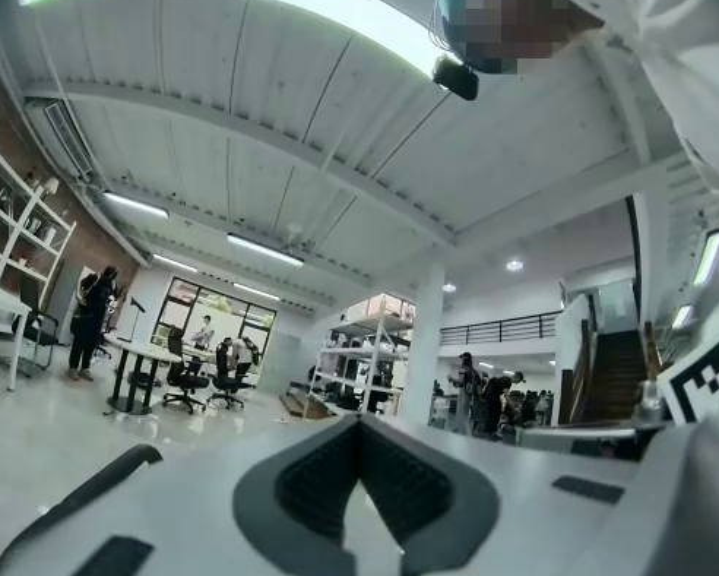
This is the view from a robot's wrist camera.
How far apart, point to point, are the spot at pixel column 256, row 246 and the spot at pixel column 252, row 170 in m? 1.03 m.
Compute the depth of the spot at pixel column 231, row 396 in camera coordinates. Answer in m. 3.24 m.
Between the spot at pixel column 503, row 301 and the spot at pixel column 477, row 130, what's the distance in m? 7.19 m.
